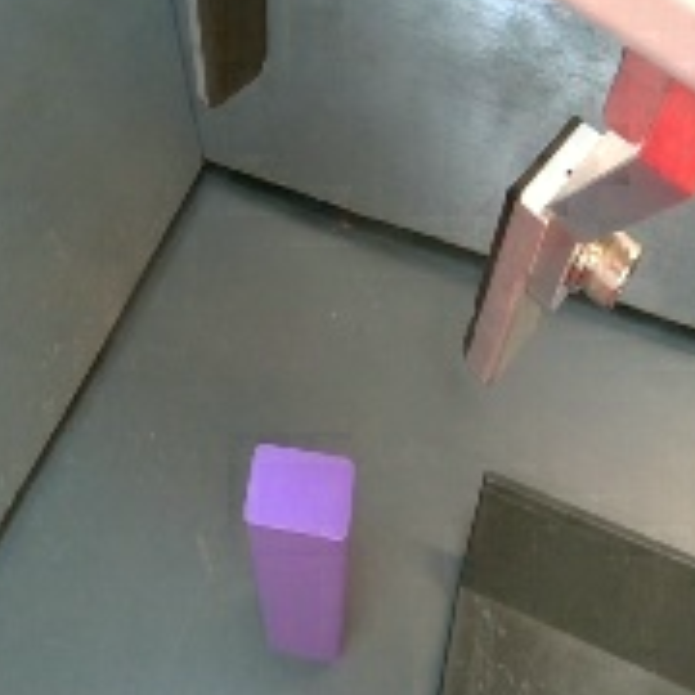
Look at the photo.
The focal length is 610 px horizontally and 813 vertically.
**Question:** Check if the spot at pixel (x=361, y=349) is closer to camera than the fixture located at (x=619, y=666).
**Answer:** no

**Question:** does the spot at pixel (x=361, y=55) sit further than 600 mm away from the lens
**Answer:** no

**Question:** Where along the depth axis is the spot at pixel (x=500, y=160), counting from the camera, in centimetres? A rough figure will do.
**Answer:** Depth: 35 cm.

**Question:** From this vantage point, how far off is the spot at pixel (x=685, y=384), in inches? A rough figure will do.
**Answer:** 13 in or so.

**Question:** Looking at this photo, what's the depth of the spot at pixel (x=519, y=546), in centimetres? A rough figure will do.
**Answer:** 27 cm.

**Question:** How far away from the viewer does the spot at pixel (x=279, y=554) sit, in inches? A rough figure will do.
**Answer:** Close to 8 in.

